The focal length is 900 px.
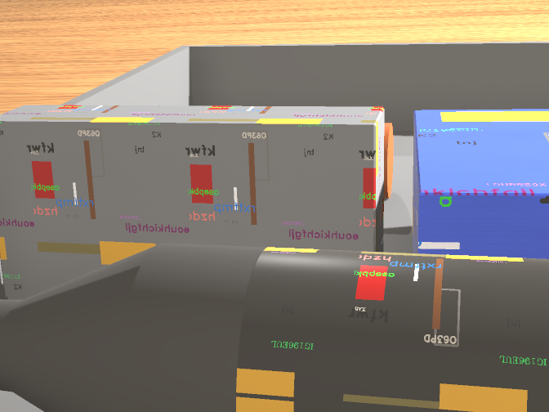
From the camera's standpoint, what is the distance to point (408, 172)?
2.086ft

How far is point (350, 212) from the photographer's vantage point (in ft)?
1.251

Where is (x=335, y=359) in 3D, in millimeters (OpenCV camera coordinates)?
(17, 43, 252)

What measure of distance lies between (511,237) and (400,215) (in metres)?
0.189

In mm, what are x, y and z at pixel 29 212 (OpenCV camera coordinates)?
(-113, 3, 413)

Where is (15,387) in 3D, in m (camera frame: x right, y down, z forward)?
(-0.086, 0.061, 0.297)

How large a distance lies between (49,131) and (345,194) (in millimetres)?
135

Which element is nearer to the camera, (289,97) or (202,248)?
(202,248)

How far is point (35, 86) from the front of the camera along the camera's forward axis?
104.9cm

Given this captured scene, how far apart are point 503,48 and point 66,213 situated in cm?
43.5

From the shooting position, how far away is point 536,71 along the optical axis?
2.361 feet

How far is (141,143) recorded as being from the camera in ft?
1.285

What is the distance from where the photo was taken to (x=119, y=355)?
10.41 inches

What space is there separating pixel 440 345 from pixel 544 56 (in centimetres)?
52.0

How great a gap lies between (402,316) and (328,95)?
0.521 metres

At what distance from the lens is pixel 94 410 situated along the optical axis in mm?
273

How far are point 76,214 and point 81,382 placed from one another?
0.147 meters

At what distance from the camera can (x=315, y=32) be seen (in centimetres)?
141.9

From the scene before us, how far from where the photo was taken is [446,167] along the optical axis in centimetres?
39.3
